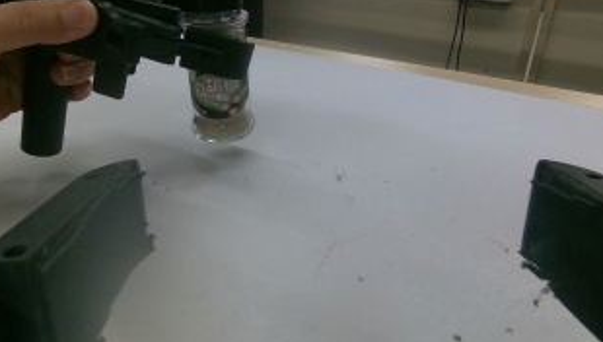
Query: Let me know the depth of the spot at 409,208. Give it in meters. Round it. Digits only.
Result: 0.24
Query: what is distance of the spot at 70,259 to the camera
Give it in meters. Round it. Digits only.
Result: 0.06
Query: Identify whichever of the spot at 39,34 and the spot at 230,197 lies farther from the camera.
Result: spot at 230,197
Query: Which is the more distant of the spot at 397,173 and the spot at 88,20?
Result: spot at 397,173
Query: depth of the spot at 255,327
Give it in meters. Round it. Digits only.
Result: 0.18
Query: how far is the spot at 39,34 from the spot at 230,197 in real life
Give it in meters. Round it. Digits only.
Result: 0.13
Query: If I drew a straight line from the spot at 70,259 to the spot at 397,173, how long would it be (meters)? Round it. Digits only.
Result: 0.23
